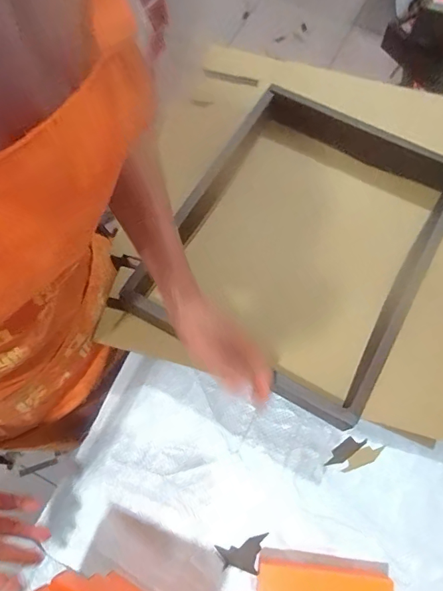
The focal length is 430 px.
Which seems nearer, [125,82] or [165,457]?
[125,82]

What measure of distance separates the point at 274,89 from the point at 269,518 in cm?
63.6

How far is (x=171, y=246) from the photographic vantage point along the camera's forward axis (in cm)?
40.7

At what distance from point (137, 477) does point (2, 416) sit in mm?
183

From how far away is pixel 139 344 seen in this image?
0.613m

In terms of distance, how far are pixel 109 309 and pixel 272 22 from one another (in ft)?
5.659

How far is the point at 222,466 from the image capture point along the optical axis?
545 mm

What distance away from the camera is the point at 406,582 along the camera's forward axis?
1.604 ft

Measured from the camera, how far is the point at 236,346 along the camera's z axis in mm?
400

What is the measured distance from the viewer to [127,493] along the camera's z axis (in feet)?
1.767

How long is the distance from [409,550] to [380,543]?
1.44 inches

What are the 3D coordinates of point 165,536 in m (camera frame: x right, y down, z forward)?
(-0.071, 0.306, 0.519)

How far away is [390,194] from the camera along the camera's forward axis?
70.2 cm

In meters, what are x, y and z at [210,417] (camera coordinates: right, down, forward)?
(-0.015, 0.168, 0.572)

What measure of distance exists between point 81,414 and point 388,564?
0.501 m

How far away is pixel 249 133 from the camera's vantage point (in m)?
0.732

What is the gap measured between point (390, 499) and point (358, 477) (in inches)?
1.83

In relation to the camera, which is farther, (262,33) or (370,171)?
(262,33)

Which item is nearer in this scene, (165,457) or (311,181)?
(165,457)

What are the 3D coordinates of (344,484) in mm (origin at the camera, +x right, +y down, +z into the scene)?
(160, 247, 535)

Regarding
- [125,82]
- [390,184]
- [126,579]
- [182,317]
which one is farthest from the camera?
[390,184]

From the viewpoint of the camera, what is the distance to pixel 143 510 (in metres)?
0.531

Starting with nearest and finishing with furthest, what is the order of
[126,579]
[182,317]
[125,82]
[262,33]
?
[125,82] → [182,317] → [126,579] → [262,33]
